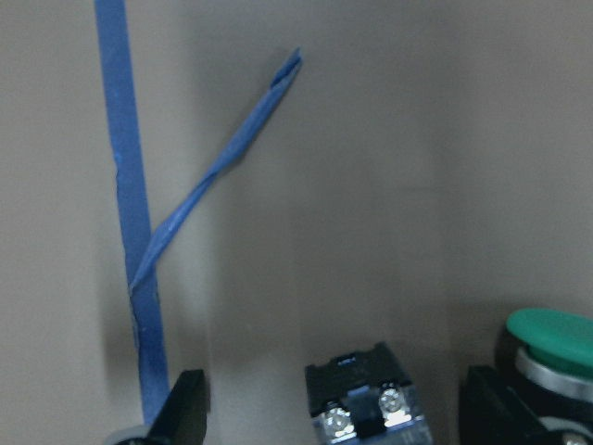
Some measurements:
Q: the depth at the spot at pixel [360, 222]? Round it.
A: Its depth is about 15 cm.
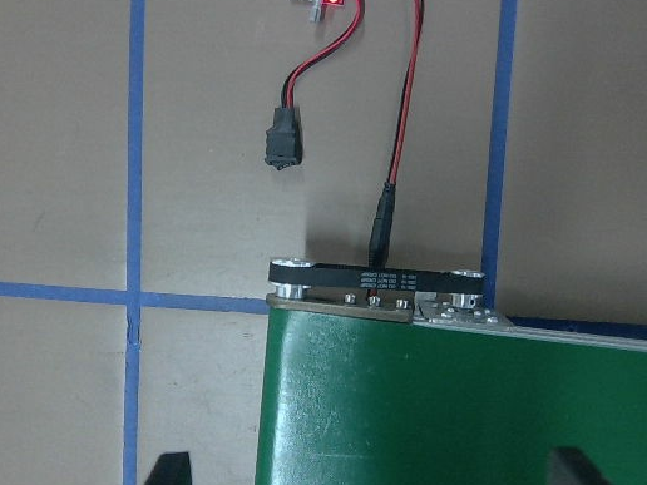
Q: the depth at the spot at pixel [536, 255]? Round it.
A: Its depth is about 37 cm.
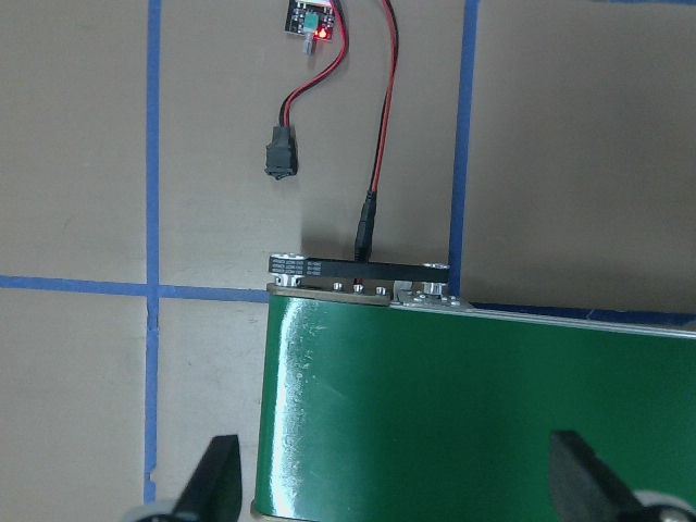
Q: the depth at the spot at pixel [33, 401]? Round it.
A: Its depth is about 43 cm.
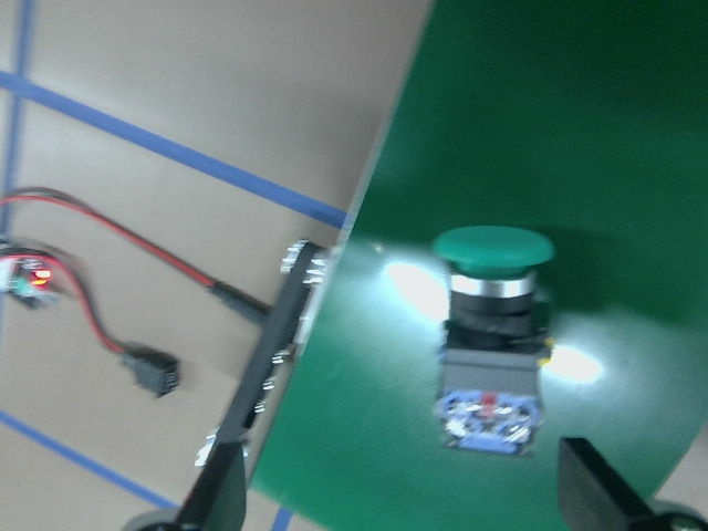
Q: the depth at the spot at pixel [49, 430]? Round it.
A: Its depth is about 43 cm.
